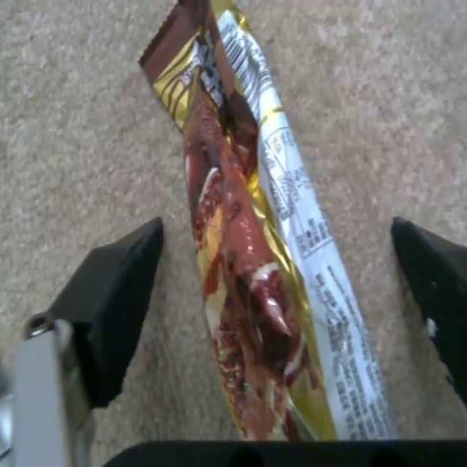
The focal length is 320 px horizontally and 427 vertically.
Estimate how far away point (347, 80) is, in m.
0.137
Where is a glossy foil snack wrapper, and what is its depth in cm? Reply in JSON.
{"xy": [263, 303], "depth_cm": 9.0}
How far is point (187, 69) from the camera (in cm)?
13.2
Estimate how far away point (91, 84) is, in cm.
14.5
